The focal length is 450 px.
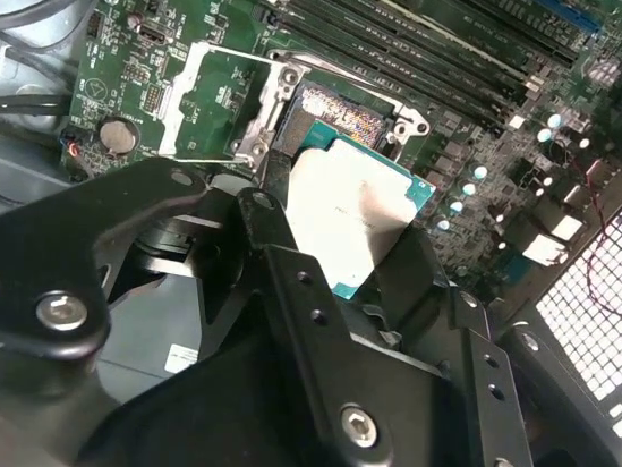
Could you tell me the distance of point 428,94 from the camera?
0.26 meters

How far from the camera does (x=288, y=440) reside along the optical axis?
2.52 inches

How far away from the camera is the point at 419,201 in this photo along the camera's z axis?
0.14m

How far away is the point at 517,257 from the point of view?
310 millimetres

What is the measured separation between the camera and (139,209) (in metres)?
0.09

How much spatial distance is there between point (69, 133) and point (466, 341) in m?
0.24

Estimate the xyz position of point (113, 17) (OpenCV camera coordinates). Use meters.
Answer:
(-0.104, -0.114, 0.235)

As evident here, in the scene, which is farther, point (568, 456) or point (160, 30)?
point (160, 30)

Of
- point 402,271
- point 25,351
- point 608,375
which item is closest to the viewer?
point 25,351

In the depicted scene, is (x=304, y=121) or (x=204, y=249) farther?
(x=304, y=121)

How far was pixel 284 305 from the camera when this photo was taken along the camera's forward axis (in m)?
0.08

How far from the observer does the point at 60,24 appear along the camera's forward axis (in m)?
0.25

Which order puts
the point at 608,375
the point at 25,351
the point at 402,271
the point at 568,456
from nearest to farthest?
the point at 25,351 → the point at 568,456 → the point at 402,271 → the point at 608,375

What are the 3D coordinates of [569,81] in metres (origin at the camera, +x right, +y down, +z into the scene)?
(0.149, -0.088, 0.254)

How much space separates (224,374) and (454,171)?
0.804ft

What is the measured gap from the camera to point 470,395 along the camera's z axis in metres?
0.08

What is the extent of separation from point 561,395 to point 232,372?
0.07 meters

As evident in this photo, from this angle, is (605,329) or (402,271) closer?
(402,271)

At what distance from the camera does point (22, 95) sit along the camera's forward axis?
0.864 ft

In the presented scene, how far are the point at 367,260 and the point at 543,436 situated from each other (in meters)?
0.07

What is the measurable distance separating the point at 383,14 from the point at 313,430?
0.740 feet

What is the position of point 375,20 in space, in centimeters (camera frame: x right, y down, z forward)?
(3.4, -11.2, 23.4)

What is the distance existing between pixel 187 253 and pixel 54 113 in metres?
0.22
